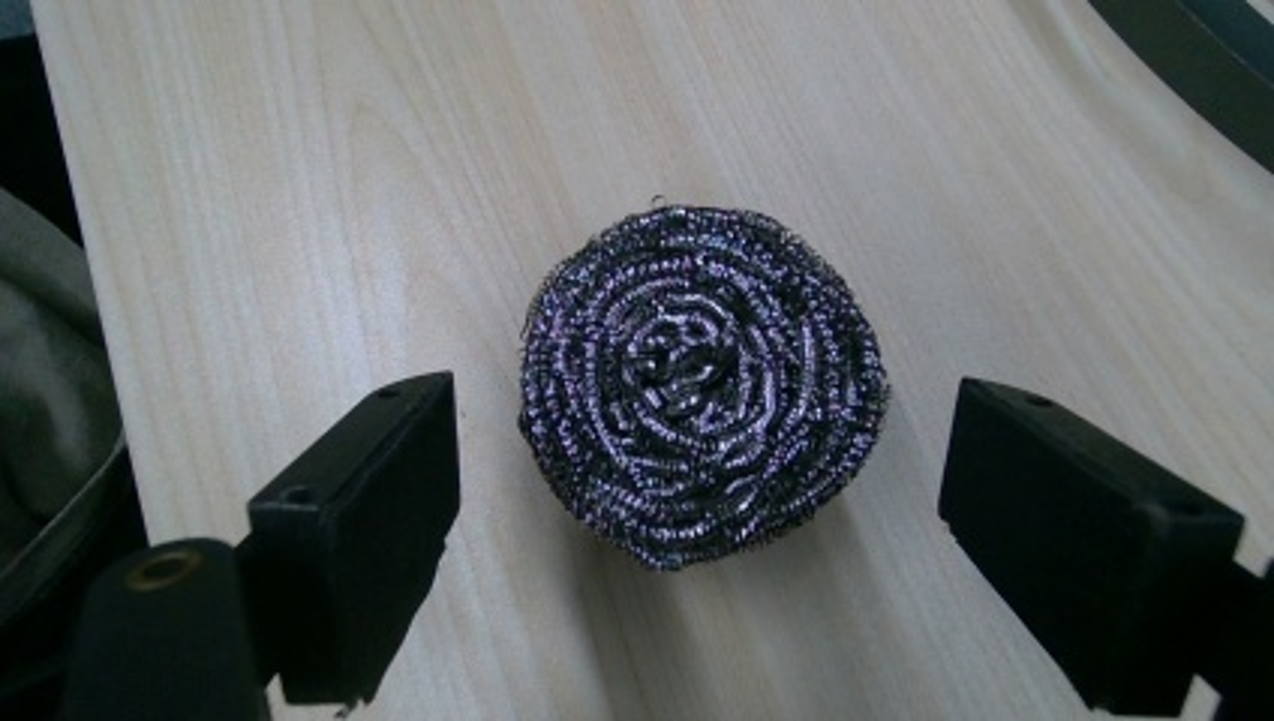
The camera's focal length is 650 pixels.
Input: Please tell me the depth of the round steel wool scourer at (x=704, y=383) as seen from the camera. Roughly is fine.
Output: 4 in
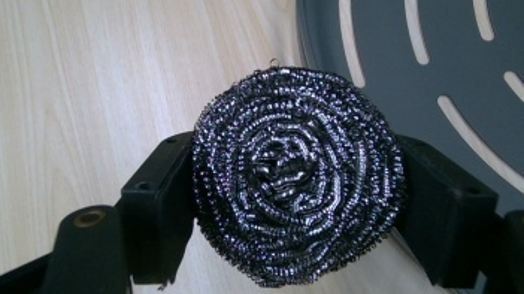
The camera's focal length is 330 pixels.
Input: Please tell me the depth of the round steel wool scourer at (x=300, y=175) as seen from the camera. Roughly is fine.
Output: 3 in
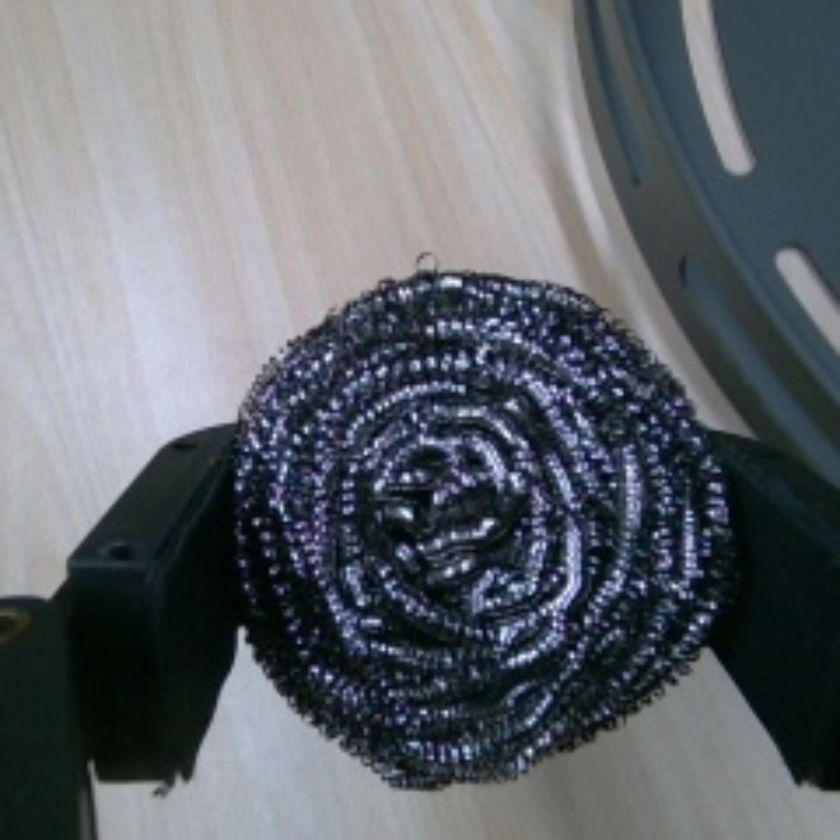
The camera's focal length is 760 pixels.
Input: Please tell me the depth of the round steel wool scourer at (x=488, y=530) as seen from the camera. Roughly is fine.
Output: 3 in
